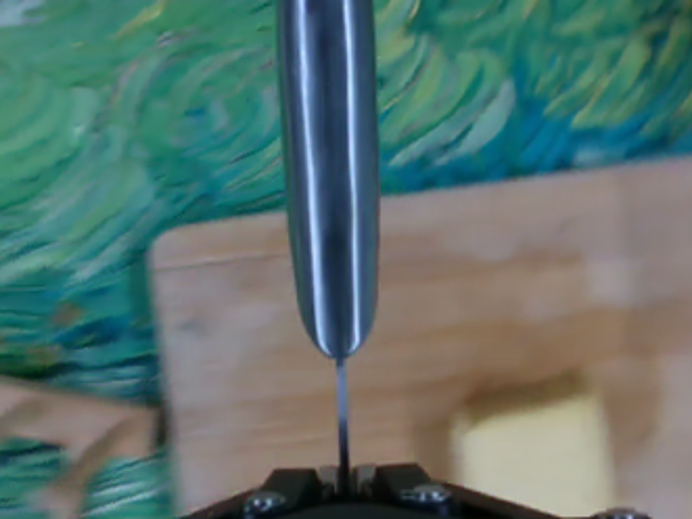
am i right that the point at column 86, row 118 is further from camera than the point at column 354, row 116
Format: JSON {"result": true}
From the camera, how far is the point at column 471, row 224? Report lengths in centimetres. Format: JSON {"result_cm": 39.9}
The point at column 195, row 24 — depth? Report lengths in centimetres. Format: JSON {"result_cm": 40.7}
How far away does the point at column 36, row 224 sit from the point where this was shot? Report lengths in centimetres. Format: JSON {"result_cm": 41.9}
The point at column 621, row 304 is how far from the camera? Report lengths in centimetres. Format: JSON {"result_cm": 40.0}
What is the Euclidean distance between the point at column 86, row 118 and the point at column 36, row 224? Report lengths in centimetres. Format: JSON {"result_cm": 5.2}
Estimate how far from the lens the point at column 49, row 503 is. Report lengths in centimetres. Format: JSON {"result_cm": 42.9}
